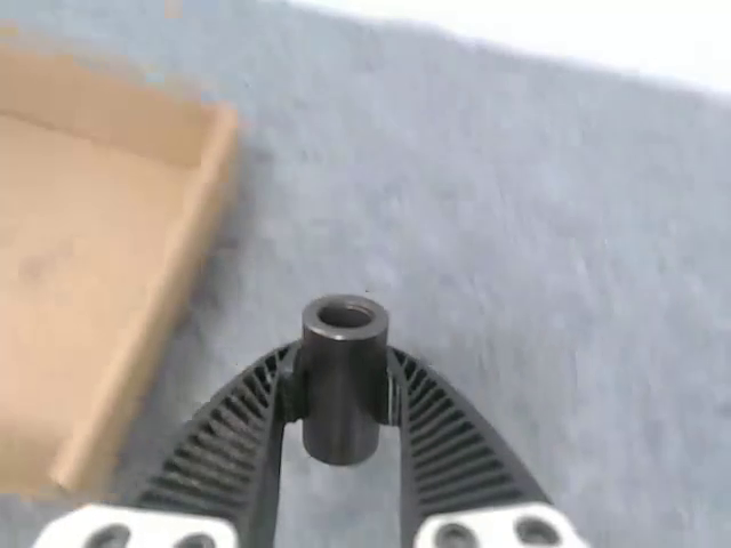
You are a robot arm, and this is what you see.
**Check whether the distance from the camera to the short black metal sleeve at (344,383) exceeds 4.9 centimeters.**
yes

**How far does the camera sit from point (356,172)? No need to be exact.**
~28 centimeters

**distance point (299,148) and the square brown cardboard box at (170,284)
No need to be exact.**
~12 centimeters

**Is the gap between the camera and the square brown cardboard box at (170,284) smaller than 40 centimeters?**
yes

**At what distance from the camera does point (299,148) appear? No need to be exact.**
~28 centimeters

